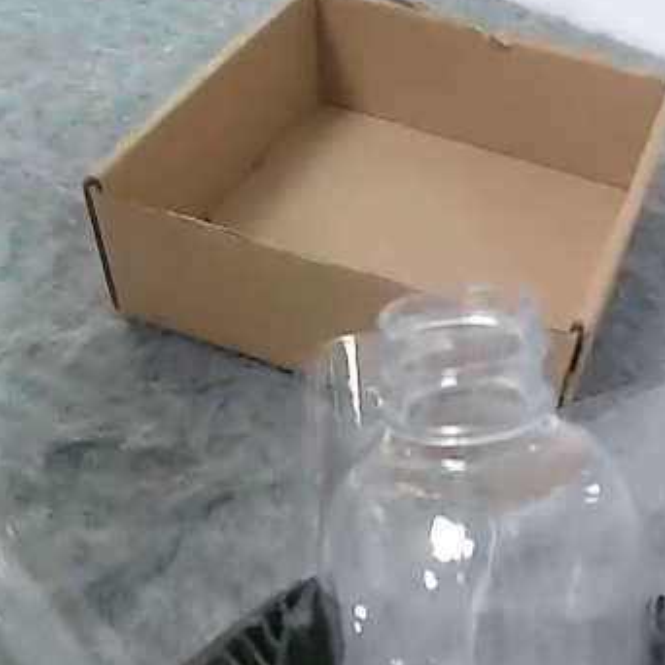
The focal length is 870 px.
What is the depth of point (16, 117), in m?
0.35
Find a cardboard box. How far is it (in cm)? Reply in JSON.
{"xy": [372, 150], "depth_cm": 35.9}
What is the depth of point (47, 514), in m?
0.24
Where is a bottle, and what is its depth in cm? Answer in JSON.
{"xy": [479, 533], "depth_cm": 11.5}
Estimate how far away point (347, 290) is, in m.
0.24
